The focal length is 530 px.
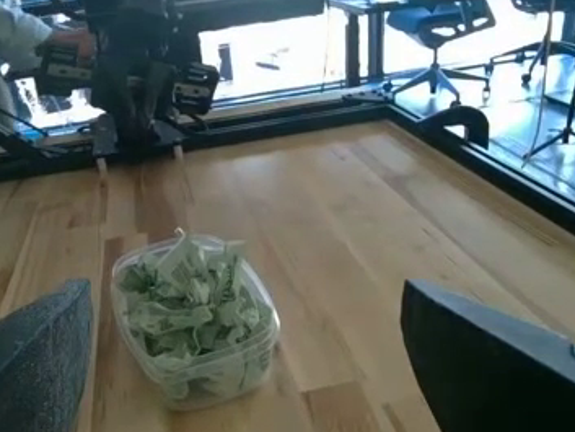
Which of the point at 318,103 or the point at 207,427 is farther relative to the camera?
the point at 318,103

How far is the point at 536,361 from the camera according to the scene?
0.077m

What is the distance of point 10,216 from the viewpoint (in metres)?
0.580

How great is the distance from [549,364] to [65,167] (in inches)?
28.12

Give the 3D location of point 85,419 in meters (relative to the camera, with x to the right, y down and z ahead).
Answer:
(-0.127, 0.129, 0.319)

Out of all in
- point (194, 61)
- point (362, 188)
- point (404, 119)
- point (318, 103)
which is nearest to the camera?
point (194, 61)

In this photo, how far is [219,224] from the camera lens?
538 millimetres

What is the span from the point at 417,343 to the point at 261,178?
1.774ft

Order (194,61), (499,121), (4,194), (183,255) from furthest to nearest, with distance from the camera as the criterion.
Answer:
(499,121) → (4,194) → (194,61) → (183,255)

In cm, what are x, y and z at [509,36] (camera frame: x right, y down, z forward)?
(141.8, -117.1, 367.4)

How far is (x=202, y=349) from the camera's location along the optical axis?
327 millimetres

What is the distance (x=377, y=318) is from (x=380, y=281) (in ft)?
0.158

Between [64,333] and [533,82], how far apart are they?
160.21 inches

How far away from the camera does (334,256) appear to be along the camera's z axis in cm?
47.8

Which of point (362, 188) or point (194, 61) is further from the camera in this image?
point (362, 188)

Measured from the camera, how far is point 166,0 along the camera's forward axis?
0.522 meters

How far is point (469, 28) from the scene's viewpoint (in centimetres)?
315.0

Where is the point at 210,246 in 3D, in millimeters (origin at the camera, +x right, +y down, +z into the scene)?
(-55, 22, 369)

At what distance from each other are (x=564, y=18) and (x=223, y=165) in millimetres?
3611

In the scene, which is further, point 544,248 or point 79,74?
point 79,74

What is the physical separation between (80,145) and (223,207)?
0.285m

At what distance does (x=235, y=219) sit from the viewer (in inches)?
21.56

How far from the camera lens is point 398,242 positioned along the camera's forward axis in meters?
0.496
